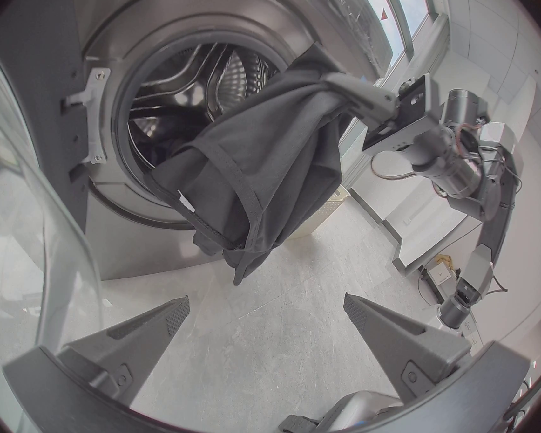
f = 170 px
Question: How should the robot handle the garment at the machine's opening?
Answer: Grip the fabric firmly and move it slowly so that it doesn't snag on the rim or door.

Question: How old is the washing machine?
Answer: The photo can't show how old the washing machine is.

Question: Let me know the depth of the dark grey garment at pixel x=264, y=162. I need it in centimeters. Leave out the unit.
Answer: 13.4

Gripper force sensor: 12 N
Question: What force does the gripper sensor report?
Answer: The gripper force sensor reports 12 N.

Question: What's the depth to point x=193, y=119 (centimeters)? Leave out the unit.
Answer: 42.1

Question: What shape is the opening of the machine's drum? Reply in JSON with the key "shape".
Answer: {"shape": "round"}

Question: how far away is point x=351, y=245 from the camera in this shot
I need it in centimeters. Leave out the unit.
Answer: 127.0

